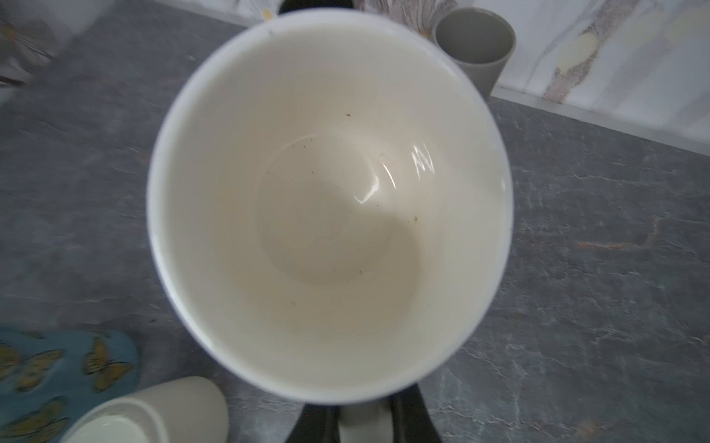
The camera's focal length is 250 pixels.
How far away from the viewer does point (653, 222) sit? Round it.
~0.30m

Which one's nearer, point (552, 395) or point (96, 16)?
point (552, 395)

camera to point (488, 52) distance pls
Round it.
~0.27m

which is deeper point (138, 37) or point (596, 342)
point (138, 37)

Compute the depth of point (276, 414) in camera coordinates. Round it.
~0.24m

